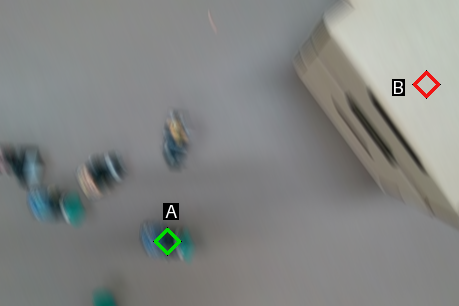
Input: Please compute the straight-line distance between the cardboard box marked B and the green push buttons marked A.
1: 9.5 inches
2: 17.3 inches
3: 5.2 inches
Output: 2
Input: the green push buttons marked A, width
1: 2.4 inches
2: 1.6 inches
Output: 2
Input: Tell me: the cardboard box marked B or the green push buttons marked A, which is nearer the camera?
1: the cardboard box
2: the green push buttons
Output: 1
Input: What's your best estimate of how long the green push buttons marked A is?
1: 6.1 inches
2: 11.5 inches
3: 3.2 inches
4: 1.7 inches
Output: 3
